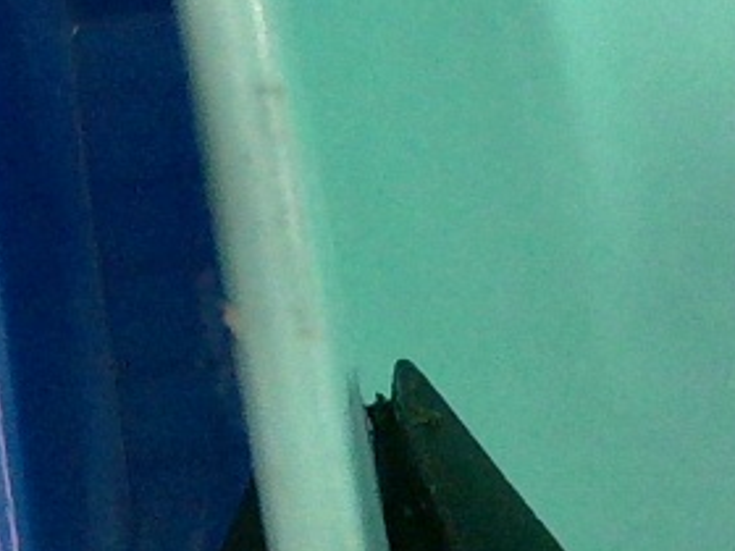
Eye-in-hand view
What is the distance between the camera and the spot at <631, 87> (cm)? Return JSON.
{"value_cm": 15.4}

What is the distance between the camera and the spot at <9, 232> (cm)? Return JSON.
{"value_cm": 19.7}

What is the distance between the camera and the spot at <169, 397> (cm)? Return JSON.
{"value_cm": 34.7}

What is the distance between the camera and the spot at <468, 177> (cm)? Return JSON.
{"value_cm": 15.2}

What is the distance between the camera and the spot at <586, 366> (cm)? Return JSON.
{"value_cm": 15.0}

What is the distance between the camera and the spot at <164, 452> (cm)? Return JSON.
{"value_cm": 34.4}

